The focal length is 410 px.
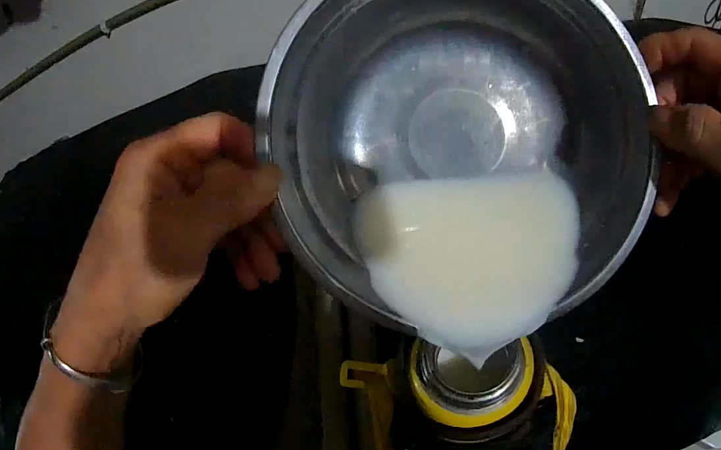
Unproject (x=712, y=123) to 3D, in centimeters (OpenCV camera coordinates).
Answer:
(13.7, -4.2, 11.1)

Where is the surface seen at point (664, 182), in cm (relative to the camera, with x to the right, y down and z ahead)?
(14.1, -2.1, 15.1)

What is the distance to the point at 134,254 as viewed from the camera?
13.3cm

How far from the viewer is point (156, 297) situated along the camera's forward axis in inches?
5.47

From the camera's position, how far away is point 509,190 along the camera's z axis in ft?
0.69

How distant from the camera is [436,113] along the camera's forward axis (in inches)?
8.57

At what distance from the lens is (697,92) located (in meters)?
0.13

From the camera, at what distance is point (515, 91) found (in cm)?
20.8

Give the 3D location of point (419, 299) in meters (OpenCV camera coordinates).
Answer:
(0.027, 0.035, 0.188)

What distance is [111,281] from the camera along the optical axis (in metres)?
0.13

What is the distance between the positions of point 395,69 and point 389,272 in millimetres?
112

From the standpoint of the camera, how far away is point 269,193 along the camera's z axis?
0.17 m

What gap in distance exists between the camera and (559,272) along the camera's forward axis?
0.18 m

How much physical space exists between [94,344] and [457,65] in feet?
0.75
